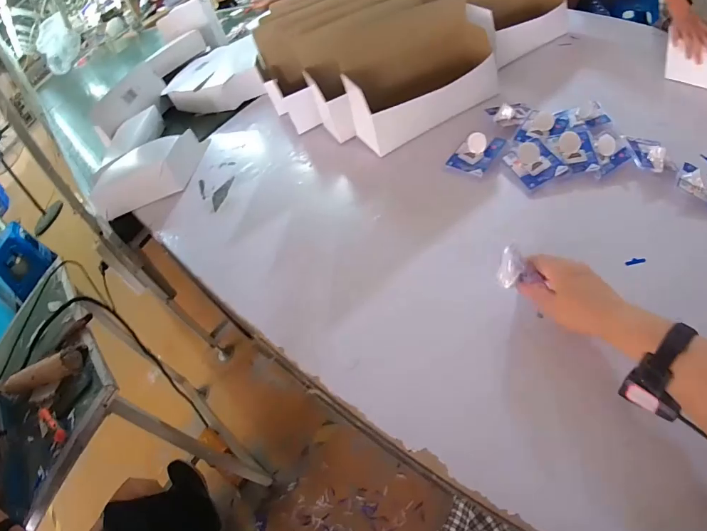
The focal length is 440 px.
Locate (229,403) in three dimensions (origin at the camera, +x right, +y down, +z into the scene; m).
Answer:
(-0.441, 0.450, 1.401)

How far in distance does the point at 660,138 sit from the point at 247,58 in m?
1.067

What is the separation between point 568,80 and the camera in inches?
29.78

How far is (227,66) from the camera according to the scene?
1.166m

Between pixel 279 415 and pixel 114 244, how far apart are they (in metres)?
0.725

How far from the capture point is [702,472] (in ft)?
0.984

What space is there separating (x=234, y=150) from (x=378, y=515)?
997 millimetres

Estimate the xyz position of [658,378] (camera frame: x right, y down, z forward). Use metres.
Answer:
(0.265, 0.099, 0.306)

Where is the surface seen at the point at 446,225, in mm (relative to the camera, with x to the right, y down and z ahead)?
(136, -60, 637)

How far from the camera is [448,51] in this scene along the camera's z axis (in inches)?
29.76

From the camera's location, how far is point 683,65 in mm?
619

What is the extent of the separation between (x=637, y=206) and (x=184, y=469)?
1320 mm

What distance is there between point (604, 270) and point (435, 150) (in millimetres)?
364

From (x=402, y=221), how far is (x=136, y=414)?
64.1cm

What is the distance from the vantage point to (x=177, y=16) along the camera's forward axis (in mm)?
1438

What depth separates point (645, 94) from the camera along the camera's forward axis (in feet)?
2.188

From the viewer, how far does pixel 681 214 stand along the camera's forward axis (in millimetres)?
493

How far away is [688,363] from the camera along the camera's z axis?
0.933 ft
